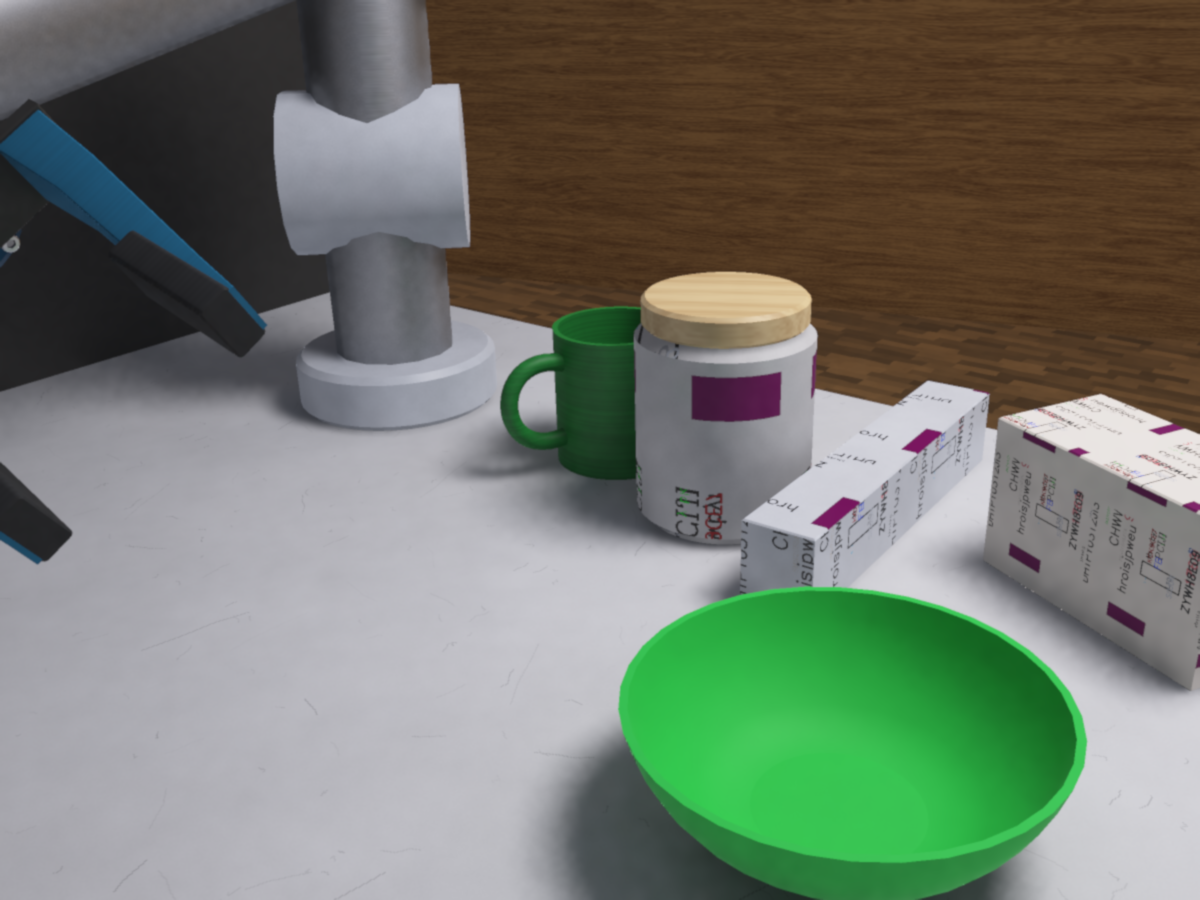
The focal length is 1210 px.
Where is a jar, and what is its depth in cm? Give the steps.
Pixel: (721, 399)
Edge pixels: (725, 272), (725, 543)
Apparent size = 543 − 272 = 271 px
True size ≈ 13.6 cm
Distance from the camera = focal length × true size ÷ apparent size = 1210 × 13.6 ÷ 271 = 60.7 cm
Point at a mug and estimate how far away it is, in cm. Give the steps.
Pixel: (585, 393)
Edge pixels: (567, 469), (571, 313)
Apparent size = √((571 − 567)² + (469 − 313)²) = 156 px
True size ≈ 9.0 cm
Distance from the camera = focal length × true size ÷ apparent size = 1210 × 9.0 ÷ 156 = 69.8 cm
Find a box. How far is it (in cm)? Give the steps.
Pixel: (865, 492)
Edge pixels: (833, 452), (898, 539)
Apparent size = √((898 − 833)² + (539 − 452)²) = 109 px
True size ≈ 5.3 cm
Distance from the camera = focal length × true size ÷ apparent size = 1210 × 5.3 ÷ 109 = 58.8 cm
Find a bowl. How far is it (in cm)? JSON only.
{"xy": [851, 740], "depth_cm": 44.5}
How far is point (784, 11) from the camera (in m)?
2.90
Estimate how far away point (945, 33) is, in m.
2.77
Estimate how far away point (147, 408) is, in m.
0.79
